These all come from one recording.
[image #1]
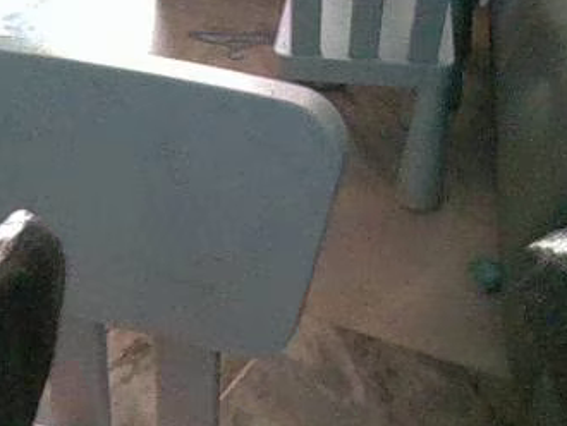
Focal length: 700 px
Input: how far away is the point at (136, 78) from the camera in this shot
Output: 39.7 centimeters.
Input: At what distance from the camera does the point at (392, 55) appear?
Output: 112.5 centimeters.
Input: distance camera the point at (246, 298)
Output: 45.2 centimeters.
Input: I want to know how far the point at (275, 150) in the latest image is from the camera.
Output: 39.7 centimeters.
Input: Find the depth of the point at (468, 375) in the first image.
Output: 103.3 centimeters.
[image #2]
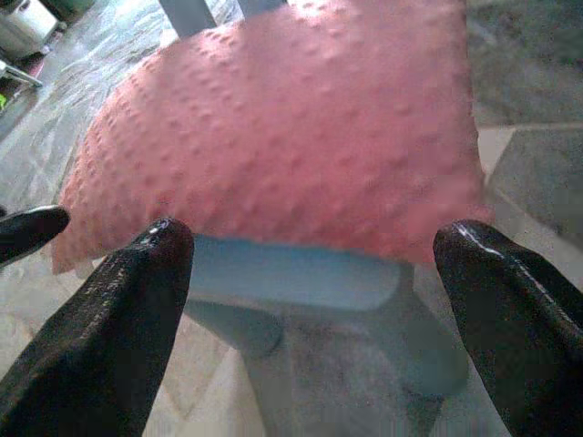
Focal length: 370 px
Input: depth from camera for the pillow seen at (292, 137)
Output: 20.4 centimeters.
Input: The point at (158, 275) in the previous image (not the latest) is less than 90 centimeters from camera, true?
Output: Yep.
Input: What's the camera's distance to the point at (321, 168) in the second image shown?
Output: 19.6 centimeters.
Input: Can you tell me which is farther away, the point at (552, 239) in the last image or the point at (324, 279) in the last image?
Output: The point at (552, 239) in the last image.
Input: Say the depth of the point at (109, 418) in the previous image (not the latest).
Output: 56.7 centimeters.
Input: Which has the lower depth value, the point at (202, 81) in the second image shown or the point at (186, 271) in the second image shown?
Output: The point at (186, 271) in the second image shown.
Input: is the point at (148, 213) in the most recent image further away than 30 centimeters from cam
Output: Nope.
